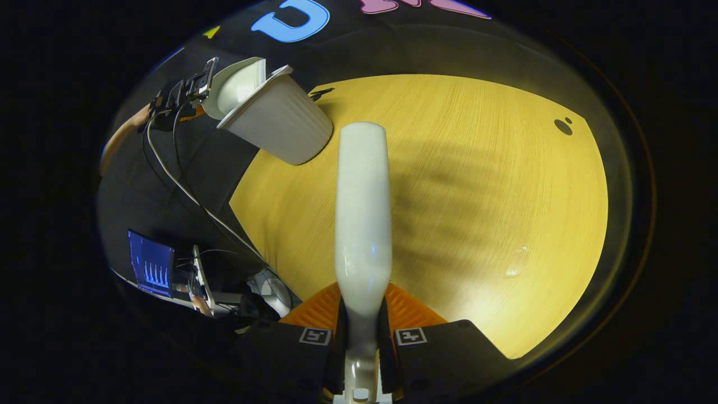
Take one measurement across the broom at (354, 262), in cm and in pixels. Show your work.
True size: about 3.1 cm
Edge pixels: (334, 262), (391, 263)
Size in pixels = sqrt((391 - 334)^2 + (263 - 262)^2) = 57 px
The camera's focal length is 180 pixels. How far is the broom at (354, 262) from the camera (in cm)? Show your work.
Depth = focal length * true size / size in pixels = 180 * 3.1 / 57 = 9.8 cm
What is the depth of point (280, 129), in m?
0.309
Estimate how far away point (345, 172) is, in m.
0.103
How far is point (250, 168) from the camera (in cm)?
63.4
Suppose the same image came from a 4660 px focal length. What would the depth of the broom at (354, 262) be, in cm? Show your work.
Depth = focal length * true size / size in pixels = 4660 * 3.1 / 57 = 253.4 cm
